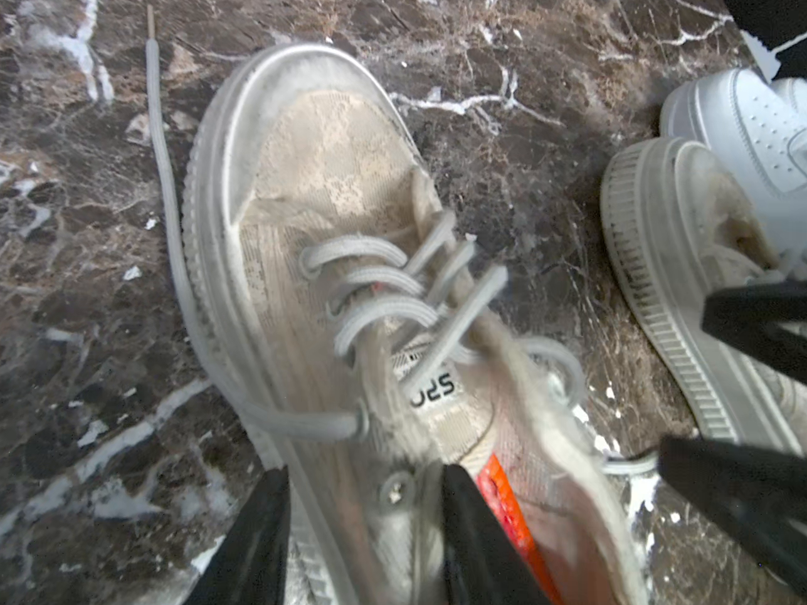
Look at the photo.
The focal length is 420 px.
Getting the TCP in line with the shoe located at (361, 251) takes 0.1 inches right and 1.2 inches up.
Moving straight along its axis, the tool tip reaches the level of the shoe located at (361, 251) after 1.9 inches.
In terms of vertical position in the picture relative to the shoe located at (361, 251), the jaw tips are further down.
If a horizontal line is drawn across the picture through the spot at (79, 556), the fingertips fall above it.
